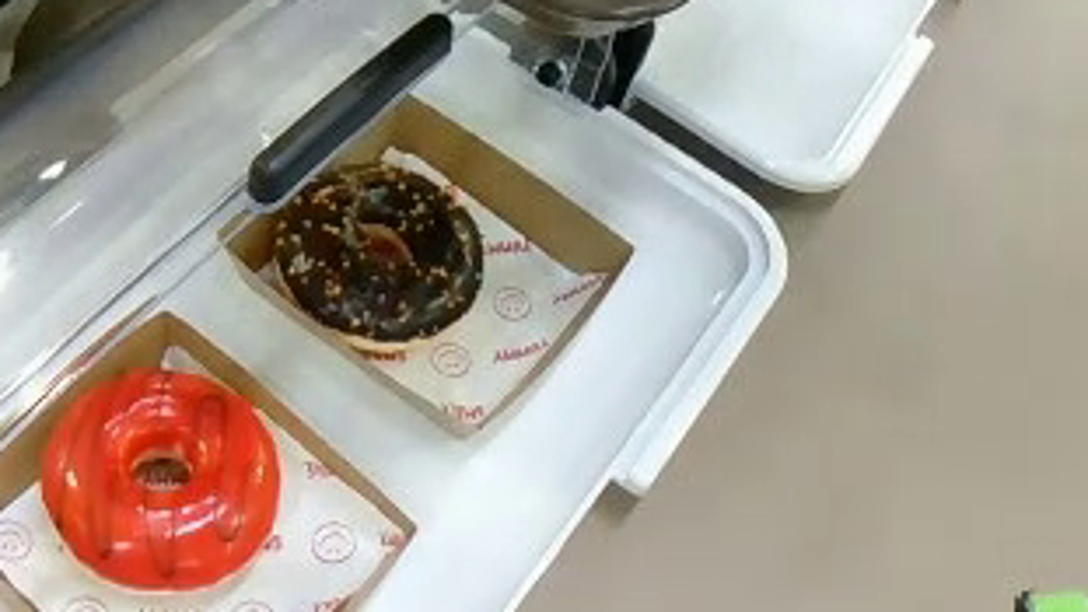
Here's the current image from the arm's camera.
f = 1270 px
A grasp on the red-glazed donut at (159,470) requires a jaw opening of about 0.093 m.
